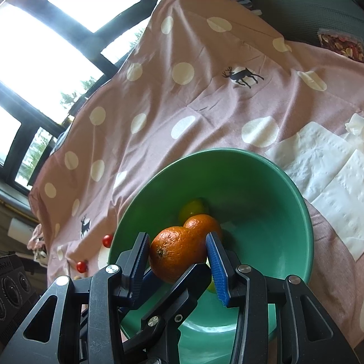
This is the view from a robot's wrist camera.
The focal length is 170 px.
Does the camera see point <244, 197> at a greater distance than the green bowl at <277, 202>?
Yes.
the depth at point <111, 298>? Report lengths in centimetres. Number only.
5.5
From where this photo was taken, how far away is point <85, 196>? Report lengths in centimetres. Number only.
51.9
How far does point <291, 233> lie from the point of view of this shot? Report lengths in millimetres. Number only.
116
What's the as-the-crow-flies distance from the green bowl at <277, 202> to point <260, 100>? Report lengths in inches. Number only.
9.4
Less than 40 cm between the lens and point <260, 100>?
Yes.
